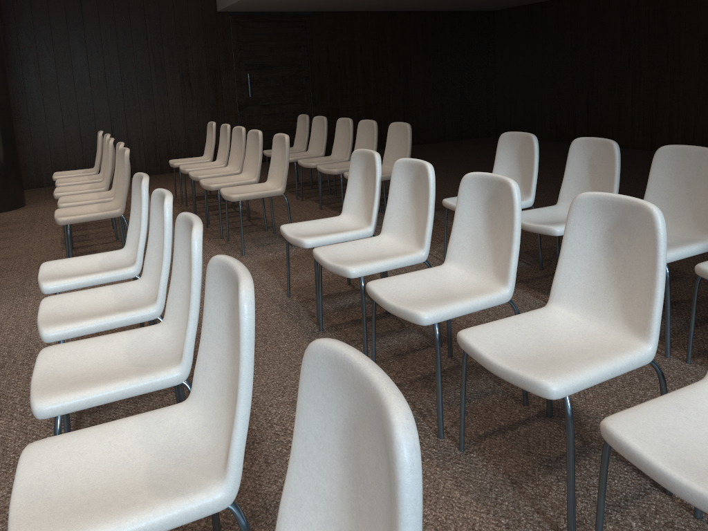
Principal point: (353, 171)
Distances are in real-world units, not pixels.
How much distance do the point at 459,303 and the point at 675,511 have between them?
89 cm

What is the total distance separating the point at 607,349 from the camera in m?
1.85

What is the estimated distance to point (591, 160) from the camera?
143 inches

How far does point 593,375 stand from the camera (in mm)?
1710

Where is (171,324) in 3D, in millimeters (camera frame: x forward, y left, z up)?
(2160, 649, -544)

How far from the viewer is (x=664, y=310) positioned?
325 cm

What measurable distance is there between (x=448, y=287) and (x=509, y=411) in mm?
529

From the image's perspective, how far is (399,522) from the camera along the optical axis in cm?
76

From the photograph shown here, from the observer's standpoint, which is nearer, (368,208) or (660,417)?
(660,417)

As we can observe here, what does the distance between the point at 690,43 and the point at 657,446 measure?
327 inches

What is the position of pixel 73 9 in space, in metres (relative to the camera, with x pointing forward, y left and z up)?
(8.62, 3.99, 2.31)

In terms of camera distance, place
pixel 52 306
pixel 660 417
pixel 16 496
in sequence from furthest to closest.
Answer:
pixel 52 306 → pixel 660 417 → pixel 16 496

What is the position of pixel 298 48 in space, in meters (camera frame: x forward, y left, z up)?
(10.22, 0.94, 2.08)

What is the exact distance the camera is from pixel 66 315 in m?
2.40

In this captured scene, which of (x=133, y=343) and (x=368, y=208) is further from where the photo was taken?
(x=368, y=208)

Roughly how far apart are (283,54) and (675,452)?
9302mm

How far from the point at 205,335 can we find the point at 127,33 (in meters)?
8.30

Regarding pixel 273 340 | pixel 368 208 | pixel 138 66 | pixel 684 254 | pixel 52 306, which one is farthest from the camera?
pixel 138 66

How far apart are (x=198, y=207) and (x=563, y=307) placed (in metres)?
5.20

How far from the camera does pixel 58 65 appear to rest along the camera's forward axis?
28.3 feet

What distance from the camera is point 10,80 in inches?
330

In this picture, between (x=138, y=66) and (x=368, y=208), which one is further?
(x=138, y=66)

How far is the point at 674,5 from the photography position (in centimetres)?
844
